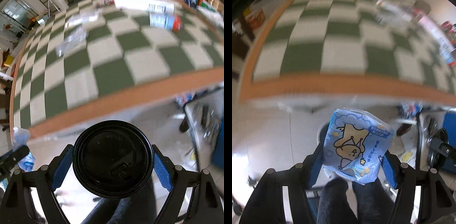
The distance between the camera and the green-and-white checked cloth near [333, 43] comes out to 19 cm.
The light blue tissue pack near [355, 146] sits 10 cm from the camera.
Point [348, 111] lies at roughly 11 cm from the camera.
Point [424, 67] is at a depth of 22 cm.
